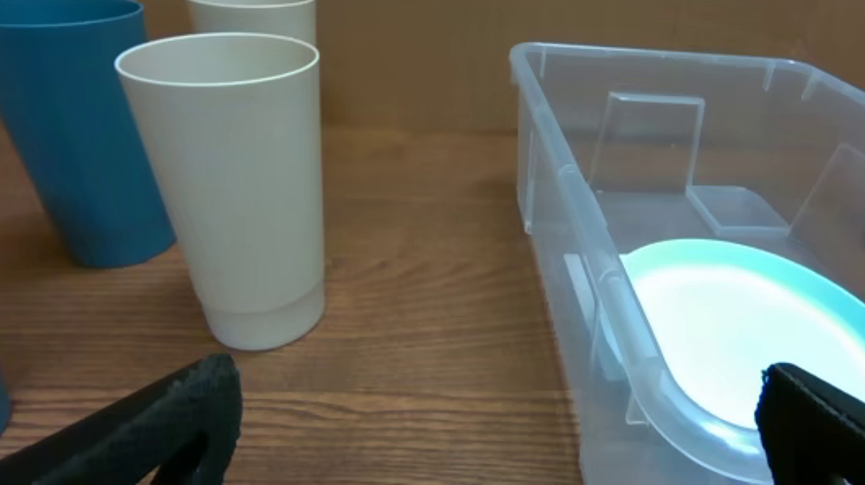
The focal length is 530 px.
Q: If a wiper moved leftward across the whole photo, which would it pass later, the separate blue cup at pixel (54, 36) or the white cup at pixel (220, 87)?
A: The separate blue cup
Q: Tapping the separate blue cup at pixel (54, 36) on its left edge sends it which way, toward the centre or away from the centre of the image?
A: Toward the centre
